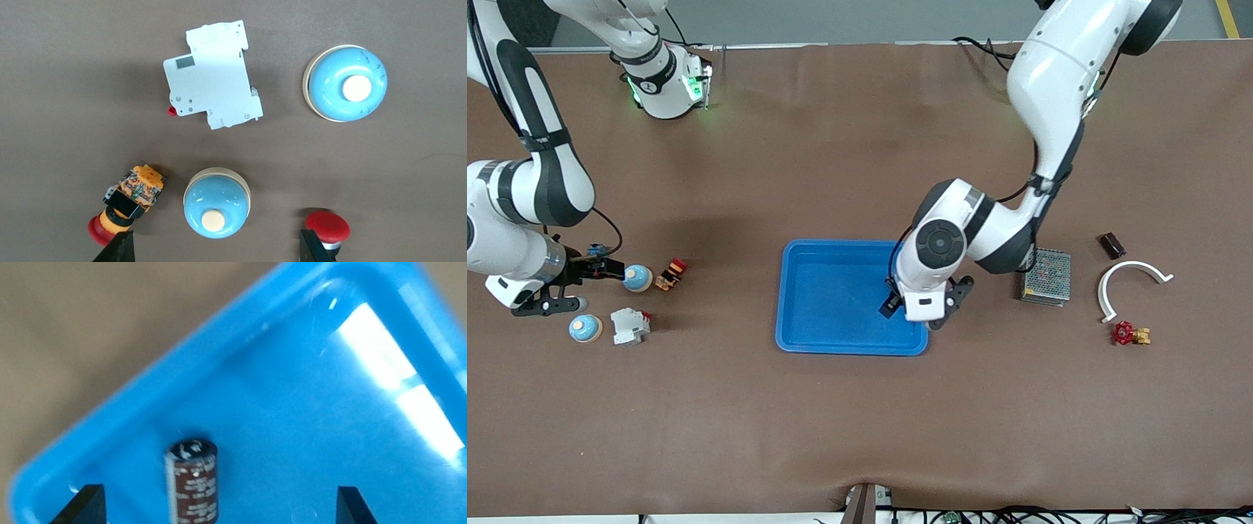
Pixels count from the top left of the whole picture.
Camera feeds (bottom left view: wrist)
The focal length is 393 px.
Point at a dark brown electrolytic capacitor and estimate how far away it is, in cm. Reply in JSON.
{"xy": [193, 483], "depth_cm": 21.3}
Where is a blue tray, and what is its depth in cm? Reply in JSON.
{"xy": [343, 406], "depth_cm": 22.4}
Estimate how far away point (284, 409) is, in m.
0.225
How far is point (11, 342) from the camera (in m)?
0.226
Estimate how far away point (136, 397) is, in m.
0.197
